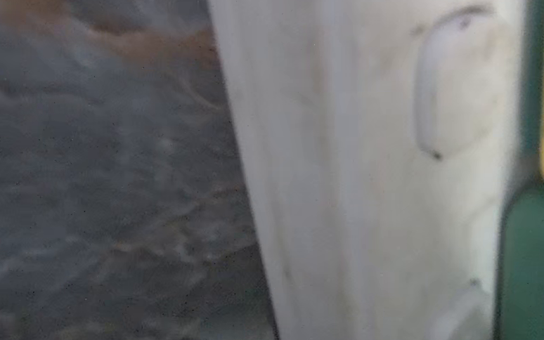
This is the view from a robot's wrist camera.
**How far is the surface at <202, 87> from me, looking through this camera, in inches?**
2.7 inches.

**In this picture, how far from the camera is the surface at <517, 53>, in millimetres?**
61 millimetres.

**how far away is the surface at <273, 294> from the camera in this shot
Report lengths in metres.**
0.088 metres.

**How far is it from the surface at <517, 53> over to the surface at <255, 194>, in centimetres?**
4.4 centimetres.

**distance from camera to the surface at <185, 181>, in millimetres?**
73 millimetres.

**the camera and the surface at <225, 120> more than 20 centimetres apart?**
No.

